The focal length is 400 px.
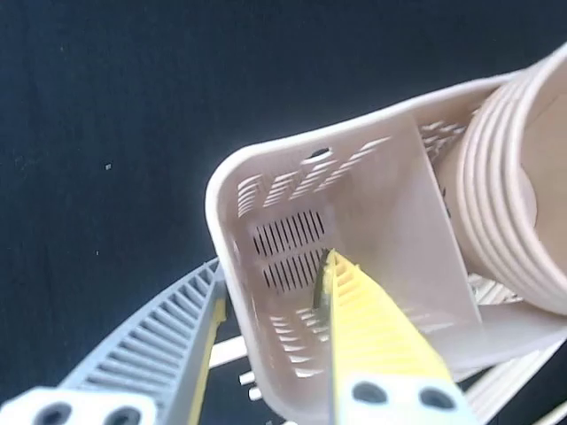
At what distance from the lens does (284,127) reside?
0.939ft

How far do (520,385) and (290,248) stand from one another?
0.570 feet

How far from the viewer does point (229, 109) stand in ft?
0.943

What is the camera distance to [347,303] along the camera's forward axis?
0.111 m

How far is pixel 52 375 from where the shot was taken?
0.259m

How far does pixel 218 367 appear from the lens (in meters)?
0.263

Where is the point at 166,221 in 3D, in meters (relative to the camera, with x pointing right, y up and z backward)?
(-0.072, -0.010, -0.274)

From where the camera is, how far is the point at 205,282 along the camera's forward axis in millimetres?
122

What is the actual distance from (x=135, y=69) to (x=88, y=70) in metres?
0.034

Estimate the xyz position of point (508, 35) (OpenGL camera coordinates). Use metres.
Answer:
(0.173, 0.126, -0.298)

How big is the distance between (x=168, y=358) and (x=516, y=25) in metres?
0.337

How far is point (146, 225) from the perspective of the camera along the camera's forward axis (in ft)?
0.898

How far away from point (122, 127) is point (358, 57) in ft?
0.578

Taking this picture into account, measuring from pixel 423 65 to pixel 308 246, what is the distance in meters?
0.160

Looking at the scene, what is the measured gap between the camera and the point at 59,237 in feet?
0.894

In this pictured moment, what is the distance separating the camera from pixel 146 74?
29.0cm

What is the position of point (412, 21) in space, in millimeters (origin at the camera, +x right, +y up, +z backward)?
(102, 136, -297)

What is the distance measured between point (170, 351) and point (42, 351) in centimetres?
22.0
